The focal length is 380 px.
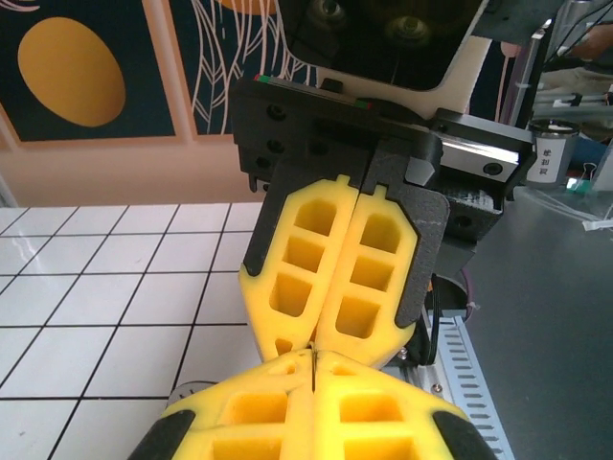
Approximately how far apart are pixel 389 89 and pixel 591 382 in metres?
0.438

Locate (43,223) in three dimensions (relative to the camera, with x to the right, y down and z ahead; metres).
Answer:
(-0.478, -0.015, 0.686)

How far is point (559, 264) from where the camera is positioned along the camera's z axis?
54.4 centimetres

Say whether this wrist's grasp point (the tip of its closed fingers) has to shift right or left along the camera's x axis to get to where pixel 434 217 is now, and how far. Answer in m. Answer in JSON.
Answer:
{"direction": "right", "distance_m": 0.036}

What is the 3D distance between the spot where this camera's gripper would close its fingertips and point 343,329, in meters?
0.024

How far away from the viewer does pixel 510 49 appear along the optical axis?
60.6 centimetres

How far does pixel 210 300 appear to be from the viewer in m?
0.518

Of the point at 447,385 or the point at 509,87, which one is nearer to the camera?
the point at 447,385

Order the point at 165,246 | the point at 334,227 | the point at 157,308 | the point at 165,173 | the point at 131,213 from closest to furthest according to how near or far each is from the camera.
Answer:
1. the point at 334,227
2. the point at 157,308
3. the point at 165,246
4. the point at 131,213
5. the point at 165,173

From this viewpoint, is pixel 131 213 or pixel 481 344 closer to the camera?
pixel 481 344

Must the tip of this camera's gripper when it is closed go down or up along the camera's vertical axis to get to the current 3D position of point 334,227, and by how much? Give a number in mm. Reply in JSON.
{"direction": "up", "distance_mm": 35}

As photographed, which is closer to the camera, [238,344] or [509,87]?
[238,344]

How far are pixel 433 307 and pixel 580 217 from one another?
361 mm

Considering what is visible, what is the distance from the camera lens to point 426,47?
0.295 feet

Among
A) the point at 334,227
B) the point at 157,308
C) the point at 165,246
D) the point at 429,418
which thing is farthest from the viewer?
the point at 165,246

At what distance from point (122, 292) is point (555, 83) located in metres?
1.314

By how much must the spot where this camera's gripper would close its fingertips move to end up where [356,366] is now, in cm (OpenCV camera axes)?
(1.0, -0.5, -1.3)

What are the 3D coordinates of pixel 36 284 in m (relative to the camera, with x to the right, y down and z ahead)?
(-0.397, 0.077, 0.557)

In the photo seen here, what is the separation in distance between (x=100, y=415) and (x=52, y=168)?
0.570m

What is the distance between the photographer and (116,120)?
69.9 centimetres

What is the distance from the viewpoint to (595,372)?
1.335 feet

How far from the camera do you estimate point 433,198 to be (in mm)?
111

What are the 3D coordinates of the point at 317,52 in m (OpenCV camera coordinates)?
(0.004, -0.050, 0.104)

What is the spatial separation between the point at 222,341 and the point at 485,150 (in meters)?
0.407

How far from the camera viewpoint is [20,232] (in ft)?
2.187

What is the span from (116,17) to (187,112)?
17.6 cm

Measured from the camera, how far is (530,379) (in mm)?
404
